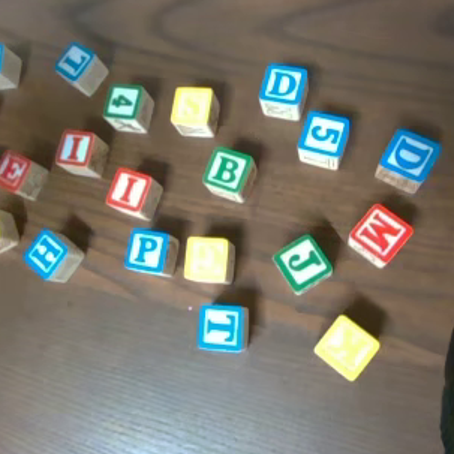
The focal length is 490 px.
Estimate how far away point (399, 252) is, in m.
0.339
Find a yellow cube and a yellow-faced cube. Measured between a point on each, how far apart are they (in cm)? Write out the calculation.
Yellow cube: pixel (348, 346), depth ~ 30.7 cm
Yellow-faced cube: pixel (209, 255), depth ~ 34.6 cm
Gap across the image ~ 10.2 cm
Depth gap = 34.6 - 30.7 = 3.9 cm
Total distance = sqrt(gap across the image**2 + depth gap**2) = sqrt(10.2**2 + 3.9**2) = 10.9 cm
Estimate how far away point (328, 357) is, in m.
0.310
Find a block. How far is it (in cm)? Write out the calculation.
Pixel: (408, 159)
Edges: (386, 149), (429, 171)
Size in the image = sqrt((429 - 386)**2 + (171 - 149)**2) = 48 px
Actual size ~ 3.0 cm
Distance from the camera = focal length * actual size / size in the image = 490 * 3.0 / 48 = 30.6 cm
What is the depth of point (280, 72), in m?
0.363
